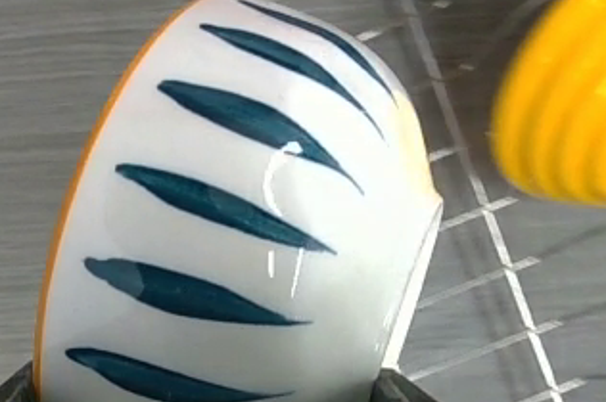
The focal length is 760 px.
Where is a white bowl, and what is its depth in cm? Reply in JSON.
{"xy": [250, 226], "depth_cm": 11.2}
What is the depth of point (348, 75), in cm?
12.6
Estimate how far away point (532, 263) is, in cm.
36.3
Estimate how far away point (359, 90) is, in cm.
12.5
